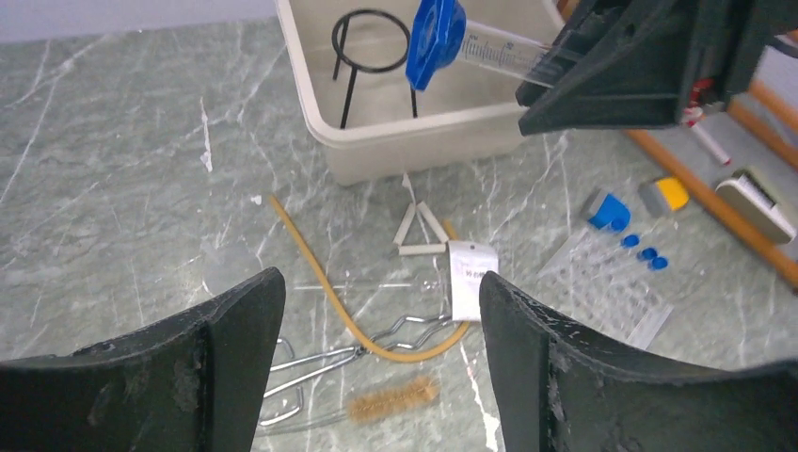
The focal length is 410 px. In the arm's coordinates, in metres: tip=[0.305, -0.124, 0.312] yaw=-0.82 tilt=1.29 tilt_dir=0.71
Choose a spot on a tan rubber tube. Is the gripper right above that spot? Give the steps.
Tan rubber tube: pixel (424, 355)
Going straight down, the gripper lands at: (344, 354)
Error right in the image ≈ 0.083 m
Error up in the image ≈ 0.001 m
Image right, in the arm's axes = (cos(yaw), sin(yaw)) = (cos(-0.82), sin(-0.82)) = (0.682, -0.731)
Image up, in the arm's axes = (-sin(yaw), cos(yaw)) = (0.731, 0.682)
Move = error right * image right + error up * image up = 0.083 * (0.682, -0.731) + 0.001 * (0.731, 0.682) = (0.057, -0.060) m
Target = tip + move = (0.305, -0.124) + (0.057, -0.060) = (0.362, -0.184) m
Length of the move = sqrt(0.057^2 + (-0.060)^2) = 0.083 m
Lined up (within 0.02 m)? 0.083 >= 0.02, so no
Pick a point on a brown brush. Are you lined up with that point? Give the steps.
Brown brush: pixel (394, 400)
Going straight down, the gripper lands at: (344, 354)
Error right in the image ≈ 0.051 m
Error up in the image ≈ -0.044 m
Image right, in the arm's axes = (cos(yaw), sin(yaw)) = (cos(-0.82), sin(-0.82)) = (0.682, -0.731)
Image up, in the arm's axes = (-sin(yaw), cos(yaw)) = (0.731, 0.682)
Move = error right * image right + error up * image up = 0.051 * (0.682, -0.731) + (-0.044) * (0.731, 0.682) = (0.003, -0.067) m
Target = tip + move = (0.305, -0.124) + (0.003, -0.067) = (0.308, -0.191) m
Length of the move = sqrt(0.003^2 + (-0.067)^2) = 0.067 m
Lined up (within 0.02 m)? 0.067 >= 0.02, so no
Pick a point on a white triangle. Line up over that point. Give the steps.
White triangle: pixel (430, 249)
Going straight down, the gripper lands at: (344, 354)
Error right in the image ≈ 0.090 m
Error up in the image ≈ 0.118 m
Image right, in the arm's axes = (cos(yaw), sin(yaw)) = (cos(-0.82), sin(-0.82)) = (0.682, -0.731)
Image up, in the arm's axes = (-sin(yaw), cos(yaw)) = (0.731, 0.682)
Move = error right * image right + error up * image up = 0.090 * (0.682, -0.731) + 0.118 * (0.731, 0.682) = (0.148, 0.015) m
Target = tip + move = (0.305, -0.124) + (0.148, 0.015) = (0.453, -0.109) m
Length of the move = sqrt(0.148^2 + 0.015^2) = 0.149 m
Already lined up (within 0.02 m)? 0.149 >= 0.02, so no
